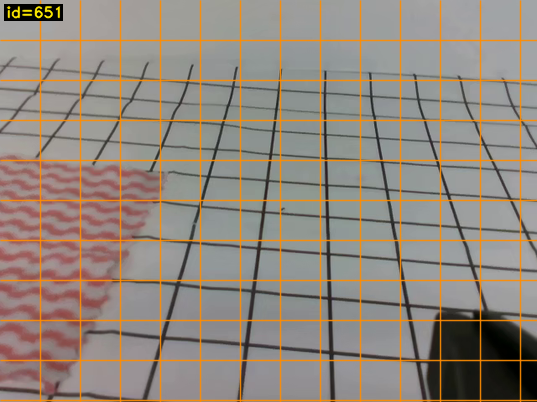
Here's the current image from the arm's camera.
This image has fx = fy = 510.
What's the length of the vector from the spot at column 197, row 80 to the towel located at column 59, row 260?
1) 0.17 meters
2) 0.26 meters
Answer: 2
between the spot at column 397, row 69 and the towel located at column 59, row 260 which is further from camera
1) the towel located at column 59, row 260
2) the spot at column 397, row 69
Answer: 2
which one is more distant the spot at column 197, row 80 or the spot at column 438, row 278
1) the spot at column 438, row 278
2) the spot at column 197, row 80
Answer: 2
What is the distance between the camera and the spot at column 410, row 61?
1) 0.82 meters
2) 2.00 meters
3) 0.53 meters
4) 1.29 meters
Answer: 3
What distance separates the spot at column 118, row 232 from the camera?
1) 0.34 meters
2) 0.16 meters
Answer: 1
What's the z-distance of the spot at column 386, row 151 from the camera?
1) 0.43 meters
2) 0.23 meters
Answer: 1
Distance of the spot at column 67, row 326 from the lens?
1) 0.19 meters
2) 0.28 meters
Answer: 2
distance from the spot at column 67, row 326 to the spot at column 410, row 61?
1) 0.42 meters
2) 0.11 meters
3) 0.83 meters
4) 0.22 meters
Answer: 1
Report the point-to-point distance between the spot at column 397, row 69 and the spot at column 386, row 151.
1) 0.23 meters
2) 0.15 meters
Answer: 2
